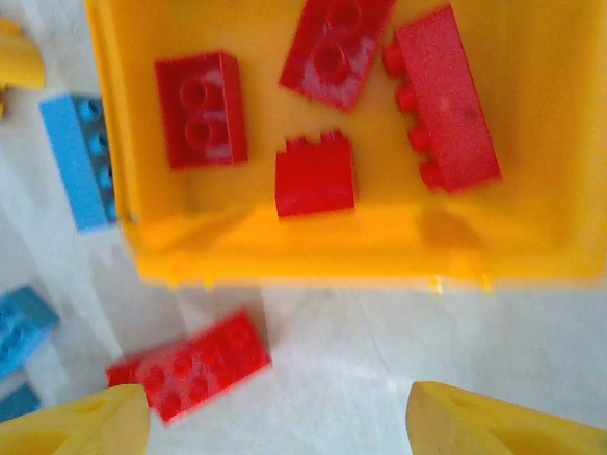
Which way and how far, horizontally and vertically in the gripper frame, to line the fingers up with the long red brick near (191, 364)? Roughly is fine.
You'd move 0.04 m left and 0.07 m down.

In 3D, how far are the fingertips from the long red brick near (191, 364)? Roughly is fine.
Estimated at 0.12 m.

